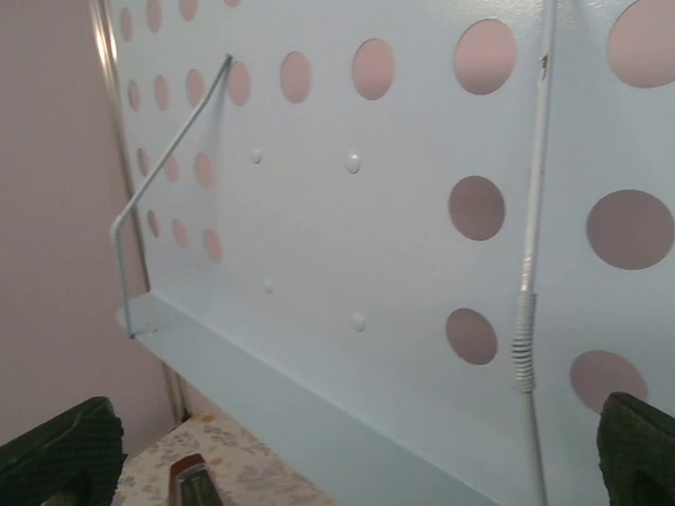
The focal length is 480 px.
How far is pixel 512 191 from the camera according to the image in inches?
5.31

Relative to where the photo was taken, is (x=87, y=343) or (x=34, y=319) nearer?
(x=34, y=319)

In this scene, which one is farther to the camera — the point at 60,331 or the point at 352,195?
the point at 60,331

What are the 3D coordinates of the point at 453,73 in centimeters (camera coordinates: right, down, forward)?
(3.4, -5.3, 14.1)

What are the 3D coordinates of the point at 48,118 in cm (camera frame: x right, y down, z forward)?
(-46.0, -21.5, 77.9)

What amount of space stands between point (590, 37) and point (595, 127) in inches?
0.82

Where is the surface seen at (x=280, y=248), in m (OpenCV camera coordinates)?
(-0.027, -0.002, 0.228)

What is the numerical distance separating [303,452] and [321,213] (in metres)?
0.10

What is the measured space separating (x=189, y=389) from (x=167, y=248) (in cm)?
78.5

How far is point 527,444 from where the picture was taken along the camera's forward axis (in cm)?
14.7

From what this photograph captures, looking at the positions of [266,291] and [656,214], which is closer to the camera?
[656,214]

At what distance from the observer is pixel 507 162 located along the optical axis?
13.4cm

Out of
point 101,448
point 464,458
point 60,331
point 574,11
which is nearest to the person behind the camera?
point 101,448

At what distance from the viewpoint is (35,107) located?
76.1cm

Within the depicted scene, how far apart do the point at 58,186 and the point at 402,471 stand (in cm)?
80.7

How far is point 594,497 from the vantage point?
13.6 centimetres

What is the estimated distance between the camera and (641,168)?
109 millimetres

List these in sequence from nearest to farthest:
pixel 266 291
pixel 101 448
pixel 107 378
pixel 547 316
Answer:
1. pixel 101 448
2. pixel 547 316
3. pixel 266 291
4. pixel 107 378

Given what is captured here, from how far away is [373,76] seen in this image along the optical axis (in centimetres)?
16.3

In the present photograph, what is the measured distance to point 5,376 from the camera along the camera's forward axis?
0.76 meters

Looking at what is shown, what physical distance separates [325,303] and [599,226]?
12.0cm

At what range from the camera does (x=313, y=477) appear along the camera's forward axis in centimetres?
18.3

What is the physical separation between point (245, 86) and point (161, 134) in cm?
9.7
